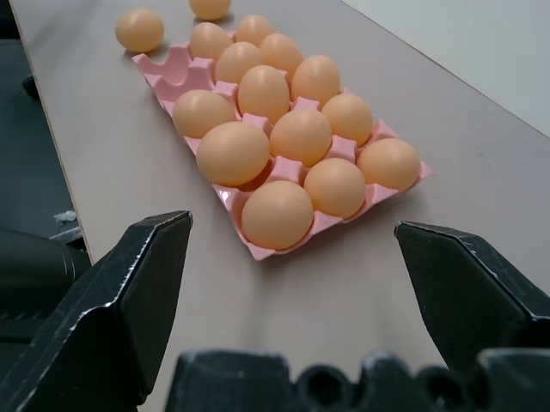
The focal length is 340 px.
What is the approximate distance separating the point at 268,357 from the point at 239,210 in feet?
0.511

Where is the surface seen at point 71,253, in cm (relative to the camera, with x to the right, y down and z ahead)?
(-28.0, 6.9, 47.2)

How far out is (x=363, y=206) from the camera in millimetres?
213

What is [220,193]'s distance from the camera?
0.679 ft

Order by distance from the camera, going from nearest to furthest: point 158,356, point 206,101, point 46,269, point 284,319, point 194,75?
1. point 158,356
2. point 284,319
3. point 206,101
4. point 194,75
5. point 46,269

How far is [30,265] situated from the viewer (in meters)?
0.401

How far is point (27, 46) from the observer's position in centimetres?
36.1

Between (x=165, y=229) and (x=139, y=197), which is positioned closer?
(x=165, y=229)

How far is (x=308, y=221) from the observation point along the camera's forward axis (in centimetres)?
19.2

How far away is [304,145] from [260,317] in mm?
112

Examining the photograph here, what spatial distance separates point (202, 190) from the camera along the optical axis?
0.252m

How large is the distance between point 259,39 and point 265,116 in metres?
0.109

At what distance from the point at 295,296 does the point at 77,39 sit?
14.75 inches

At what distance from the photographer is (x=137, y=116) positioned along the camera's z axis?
29.9 centimetres

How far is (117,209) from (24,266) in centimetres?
25.2

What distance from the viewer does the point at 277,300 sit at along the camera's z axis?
0.198 metres

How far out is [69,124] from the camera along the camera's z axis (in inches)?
11.40

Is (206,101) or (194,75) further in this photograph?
(194,75)

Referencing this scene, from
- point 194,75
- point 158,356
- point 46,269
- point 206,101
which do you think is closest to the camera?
point 158,356

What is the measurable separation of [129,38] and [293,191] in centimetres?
25.6

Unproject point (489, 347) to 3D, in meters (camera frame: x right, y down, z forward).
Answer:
(0.042, 0.028, 0.065)

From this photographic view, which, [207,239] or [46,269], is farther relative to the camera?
[46,269]

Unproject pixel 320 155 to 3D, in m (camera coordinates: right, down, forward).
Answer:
(0.034, -0.033, 0.230)
